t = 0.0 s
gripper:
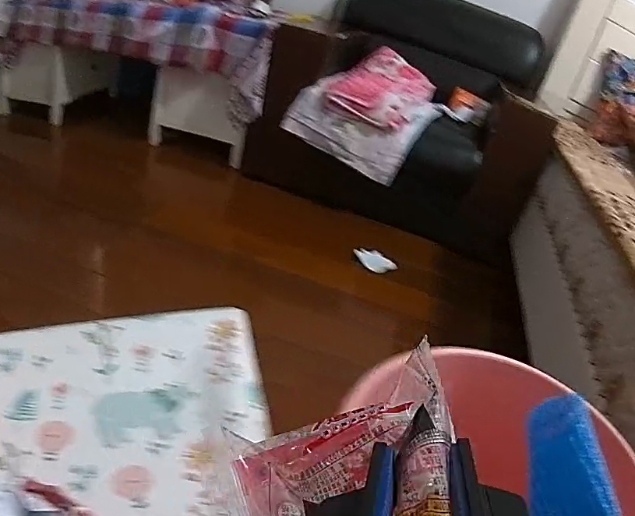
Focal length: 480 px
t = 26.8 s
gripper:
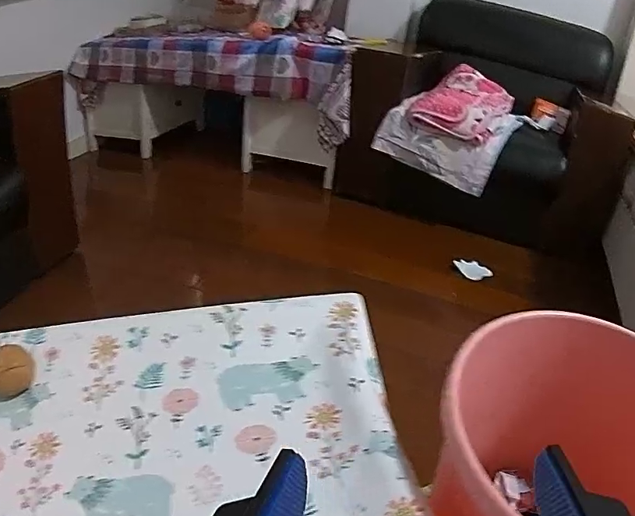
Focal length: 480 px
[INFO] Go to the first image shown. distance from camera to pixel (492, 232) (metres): 1.4
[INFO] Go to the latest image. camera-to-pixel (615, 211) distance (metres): 1.3
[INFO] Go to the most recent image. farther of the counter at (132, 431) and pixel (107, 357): pixel (107, 357)
